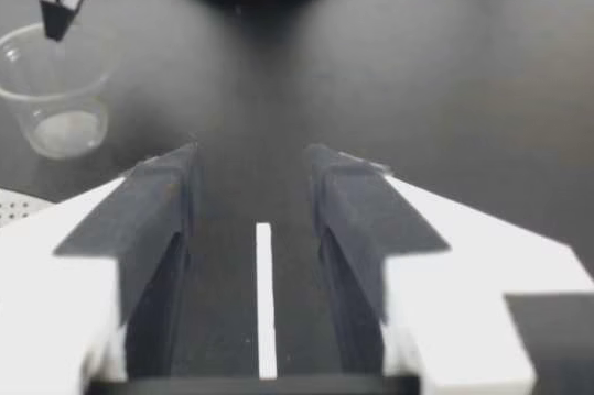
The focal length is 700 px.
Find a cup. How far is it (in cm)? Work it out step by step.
Location: (49, 80)
Edge pixels: (39, 153), (52, 41)
Size in pixels = sqrt((52 - 39)**2 + (153 - 41)**2) = 113 px
True size ~ 8.6 cm
Distance from the camera = focal length * true size / size in pixels = 700 * 8.6 / 113 = 53.3 cm
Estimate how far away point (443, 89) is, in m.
0.565
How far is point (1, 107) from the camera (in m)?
0.560
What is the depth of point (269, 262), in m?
0.454
